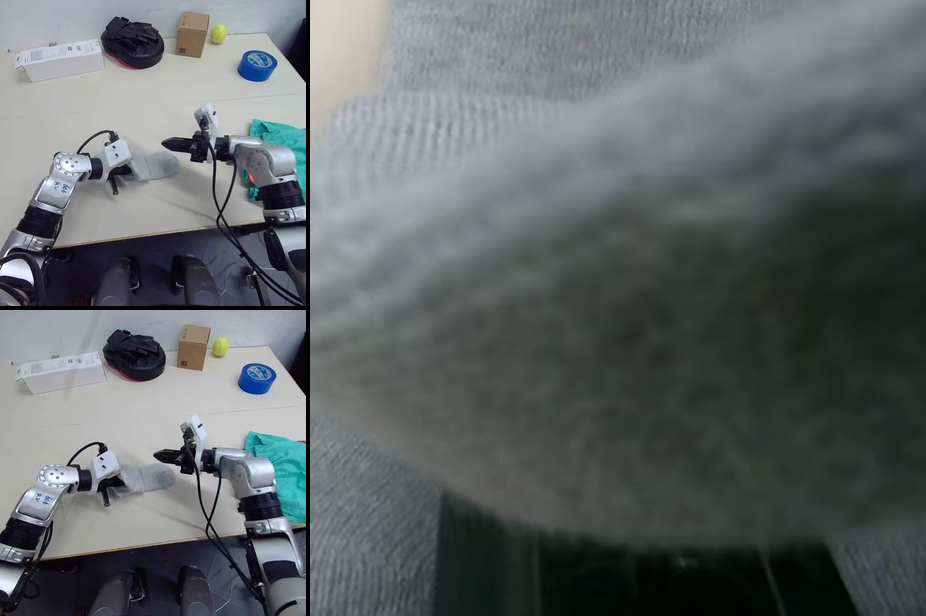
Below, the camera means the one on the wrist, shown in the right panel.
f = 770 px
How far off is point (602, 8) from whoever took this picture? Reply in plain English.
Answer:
Along the camera's viewing axis, point (602, 8) is 10.1 cm out.
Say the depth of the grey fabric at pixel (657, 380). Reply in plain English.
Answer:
From the viewpoint of this photo, the grey fabric at pixel (657, 380) is 7.6 cm away.
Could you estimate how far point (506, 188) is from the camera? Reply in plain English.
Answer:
The estimated depth of point (506, 188) from the camera is 7.5 cm.
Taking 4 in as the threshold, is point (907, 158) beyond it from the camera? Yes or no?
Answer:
no
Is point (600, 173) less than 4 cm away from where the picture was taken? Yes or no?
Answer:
no
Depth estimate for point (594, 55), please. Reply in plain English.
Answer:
Seen from the camera, point (594, 55) lies at a depth of 10.0 cm.
